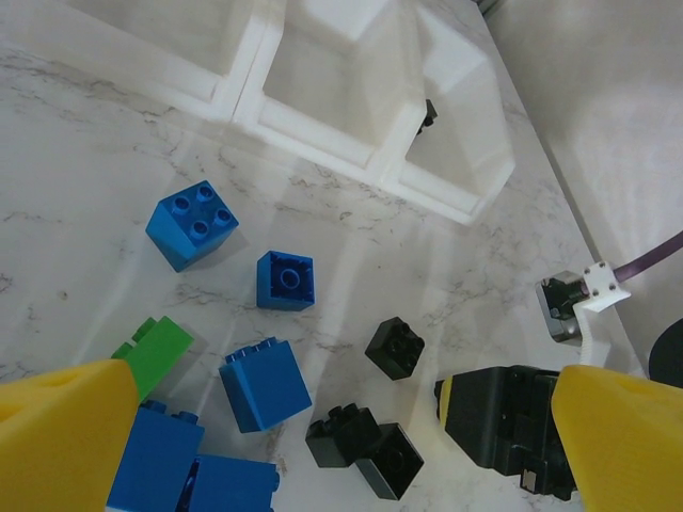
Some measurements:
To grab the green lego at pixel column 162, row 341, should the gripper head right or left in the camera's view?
left
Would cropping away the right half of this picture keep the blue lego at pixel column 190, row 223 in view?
yes
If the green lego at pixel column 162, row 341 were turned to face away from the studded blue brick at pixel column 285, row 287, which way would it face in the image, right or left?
left
